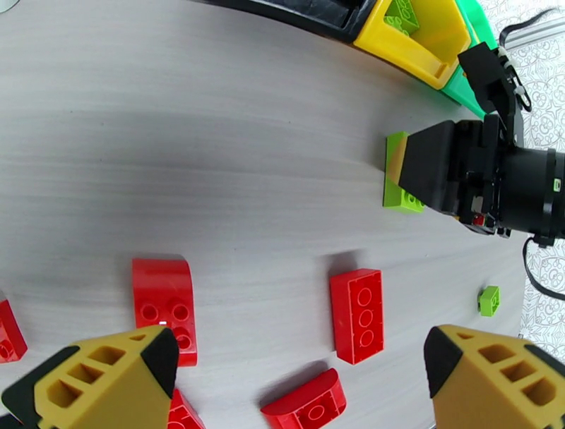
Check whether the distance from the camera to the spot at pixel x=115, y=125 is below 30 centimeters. yes
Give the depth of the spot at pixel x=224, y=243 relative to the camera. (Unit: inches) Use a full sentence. The spot at pixel x=224, y=243 appears at a camera distance of 6.6 inches.
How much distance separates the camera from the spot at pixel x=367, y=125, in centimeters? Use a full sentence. The range from the camera to the spot at pixel x=367, y=125 is 23.8 centimeters.
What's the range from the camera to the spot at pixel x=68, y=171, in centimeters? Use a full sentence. Along the camera's viewing axis, the spot at pixel x=68, y=171 is 12.3 centimeters out.
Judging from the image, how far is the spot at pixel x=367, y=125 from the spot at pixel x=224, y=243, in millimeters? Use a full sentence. The spot at pixel x=367, y=125 and the spot at pixel x=224, y=243 sit about 153 millimeters from each other.
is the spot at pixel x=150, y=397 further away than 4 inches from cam no
